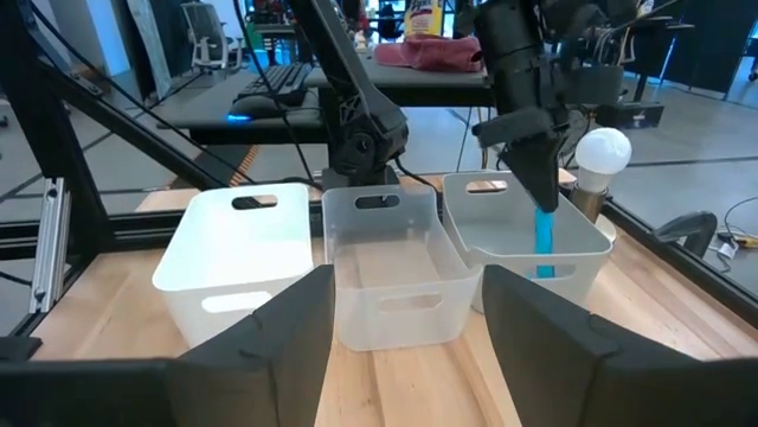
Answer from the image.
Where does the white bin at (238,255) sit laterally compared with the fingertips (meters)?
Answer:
0.184 m left to line up with the white bin at (238,255).
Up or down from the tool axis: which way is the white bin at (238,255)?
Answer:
For pointing at the white bin at (238,255), the required vertical shift in gripper coordinates is down.
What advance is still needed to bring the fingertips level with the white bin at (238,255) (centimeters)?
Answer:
The white bin at (238,255) is 34.0 cm ahead.
